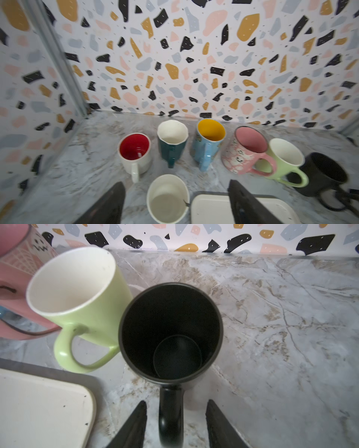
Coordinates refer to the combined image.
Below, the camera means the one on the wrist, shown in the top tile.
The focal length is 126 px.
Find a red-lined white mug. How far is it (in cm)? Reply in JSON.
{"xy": [135, 148], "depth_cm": 38.4}
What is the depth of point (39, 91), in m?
0.37
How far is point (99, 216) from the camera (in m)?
0.07
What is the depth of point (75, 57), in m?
0.42
